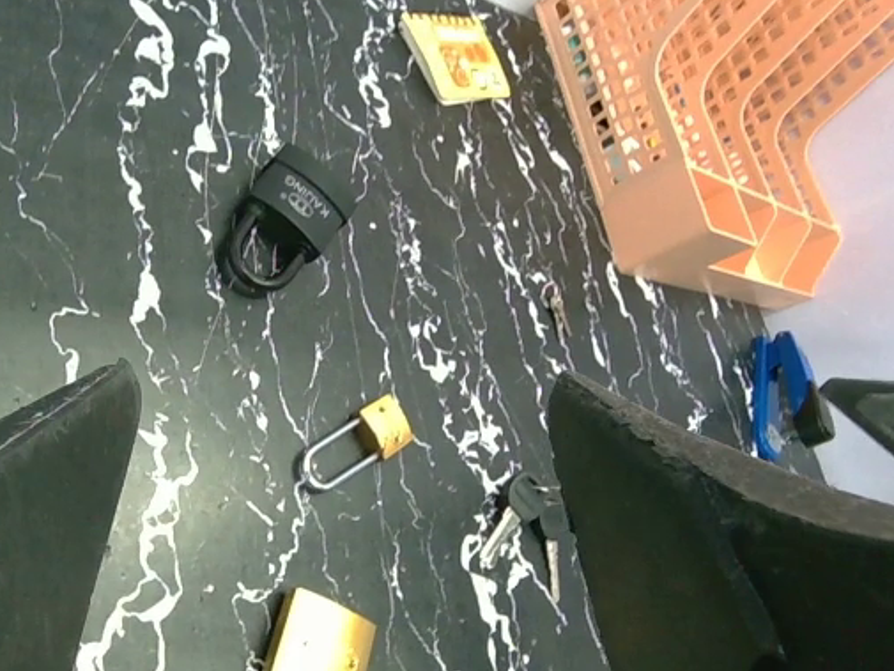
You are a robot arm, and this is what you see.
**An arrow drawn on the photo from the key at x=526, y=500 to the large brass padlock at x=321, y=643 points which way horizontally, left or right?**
left

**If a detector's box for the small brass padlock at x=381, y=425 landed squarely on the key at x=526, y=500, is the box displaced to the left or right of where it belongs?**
right

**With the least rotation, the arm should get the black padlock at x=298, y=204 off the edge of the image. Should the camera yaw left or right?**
right

